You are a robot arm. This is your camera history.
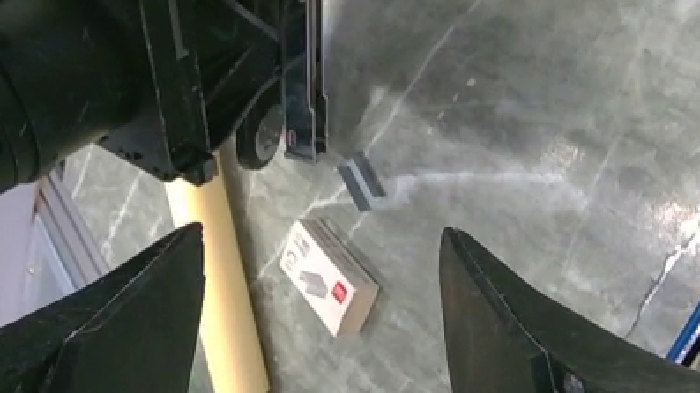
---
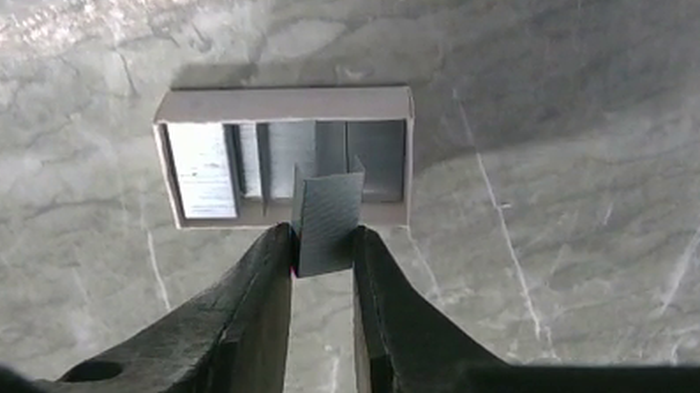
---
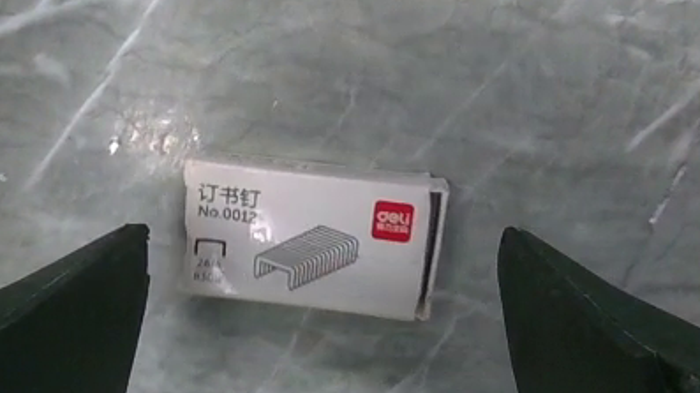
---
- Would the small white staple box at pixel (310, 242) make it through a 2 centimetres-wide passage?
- no
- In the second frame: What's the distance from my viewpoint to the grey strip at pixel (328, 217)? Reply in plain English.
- Close to 14.3 centimetres.
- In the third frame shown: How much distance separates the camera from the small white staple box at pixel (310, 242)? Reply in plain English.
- Roughly 15.1 centimetres from the viewpoint.
